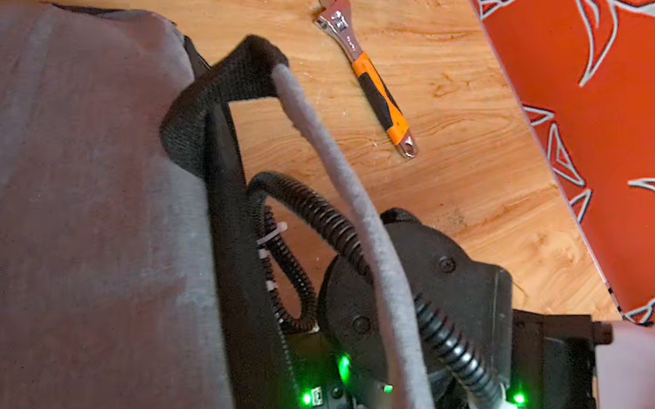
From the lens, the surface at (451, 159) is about 0.54 m away.
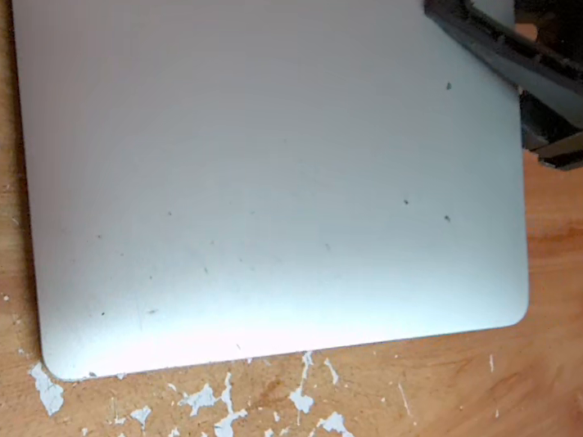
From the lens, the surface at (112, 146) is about 0.20 m away.
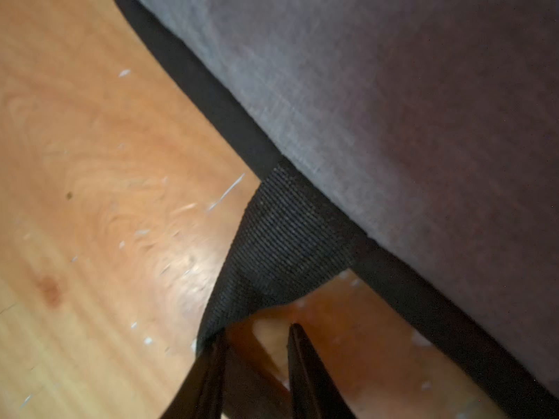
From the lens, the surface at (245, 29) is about 0.08 m away.
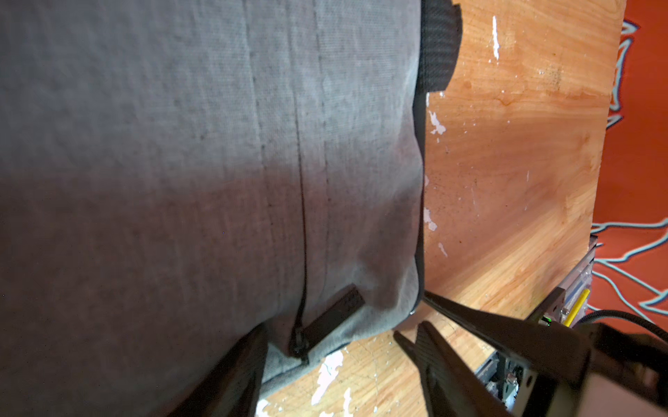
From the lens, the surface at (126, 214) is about 0.06 m away.
